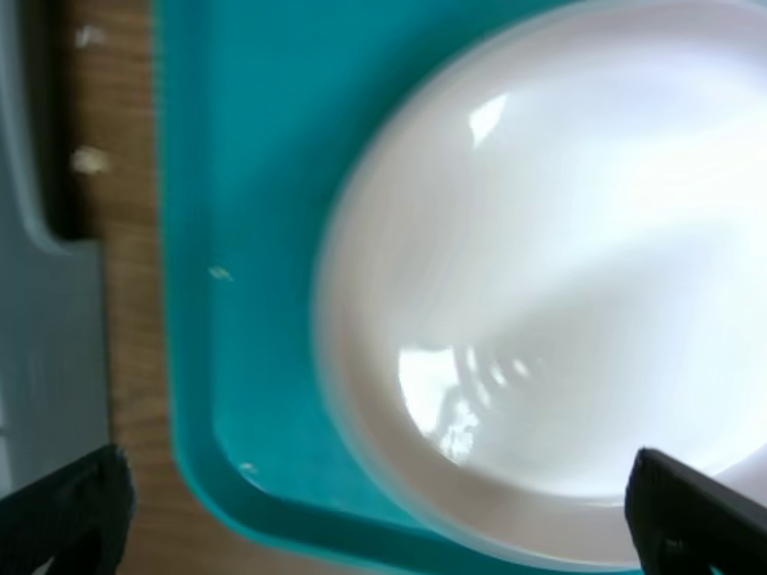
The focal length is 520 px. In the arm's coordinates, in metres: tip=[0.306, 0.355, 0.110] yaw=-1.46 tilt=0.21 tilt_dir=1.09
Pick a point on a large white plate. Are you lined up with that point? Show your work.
Large white plate: pixel (603, 280)
Where the gripper would land: (429, 287)
Offset right in the picture ≈ 0.063 m
Offset up in the picture ≈ 0.007 m
Picture right, in the arm's axes = (cos(yaw), sin(yaw)) = (cos(-1.46), sin(-1.46)) = (0.111, -0.994)
Picture up, in the arm's axes = (-sin(yaw), cos(yaw)) = (0.994, 0.111)
Move = offset right × picture right + offset up × picture up = 0.063 × (0.111, -0.994) + 0.007 × (0.994, 0.111) = (0.014, -0.062) m
Target = tip + move = (0.306, 0.355) + (0.014, -0.062) = (0.320, 0.293) m
Length of the move = √(0.014² + (-0.062)²) = 0.064 m
Lined up (within 0.02 m)? 0.064 ≥ 0.02, so no
